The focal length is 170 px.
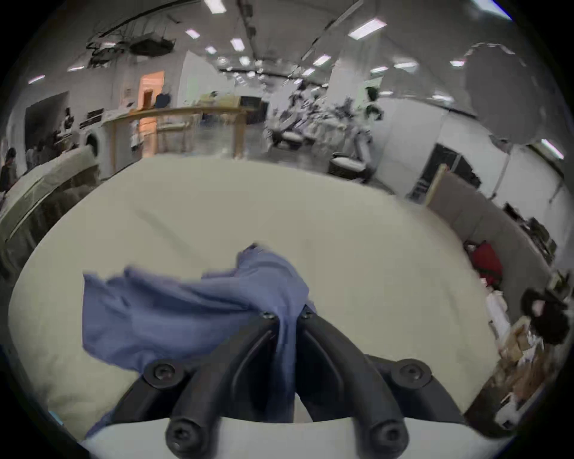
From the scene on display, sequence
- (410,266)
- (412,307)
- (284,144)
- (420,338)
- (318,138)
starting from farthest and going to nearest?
1. (318,138)
2. (284,144)
3. (410,266)
4. (412,307)
5. (420,338)

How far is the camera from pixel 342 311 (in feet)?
0.946

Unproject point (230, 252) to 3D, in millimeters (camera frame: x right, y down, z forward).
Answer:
(-120, 48, 343)

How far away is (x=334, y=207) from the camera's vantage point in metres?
0.630

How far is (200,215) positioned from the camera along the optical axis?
1.358 feet

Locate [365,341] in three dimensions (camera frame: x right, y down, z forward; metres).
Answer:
(0.140, 0.199, 0.243)

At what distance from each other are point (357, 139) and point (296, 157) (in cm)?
132.0

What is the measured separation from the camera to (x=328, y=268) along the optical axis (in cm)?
37.2

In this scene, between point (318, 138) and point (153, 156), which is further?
point (318, 138)

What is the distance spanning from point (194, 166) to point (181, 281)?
619mm

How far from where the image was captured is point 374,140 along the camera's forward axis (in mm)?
2916

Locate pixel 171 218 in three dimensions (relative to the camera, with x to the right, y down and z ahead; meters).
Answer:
(-0.303, -0.030, 0.378)

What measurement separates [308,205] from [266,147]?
3.346 meters

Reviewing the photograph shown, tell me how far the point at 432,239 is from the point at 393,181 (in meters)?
2.452

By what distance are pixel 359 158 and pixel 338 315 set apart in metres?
2.592

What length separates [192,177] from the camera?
58.8 centimetres

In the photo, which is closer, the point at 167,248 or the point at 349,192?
the point at 167,248

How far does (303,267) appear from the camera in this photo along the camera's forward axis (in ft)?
1.174

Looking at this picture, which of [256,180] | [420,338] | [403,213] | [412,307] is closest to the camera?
[420,338]

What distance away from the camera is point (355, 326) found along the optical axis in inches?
10.45

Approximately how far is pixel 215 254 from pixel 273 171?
1.888 ft

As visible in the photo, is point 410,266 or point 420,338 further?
point 410,266

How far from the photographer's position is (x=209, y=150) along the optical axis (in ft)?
8.665
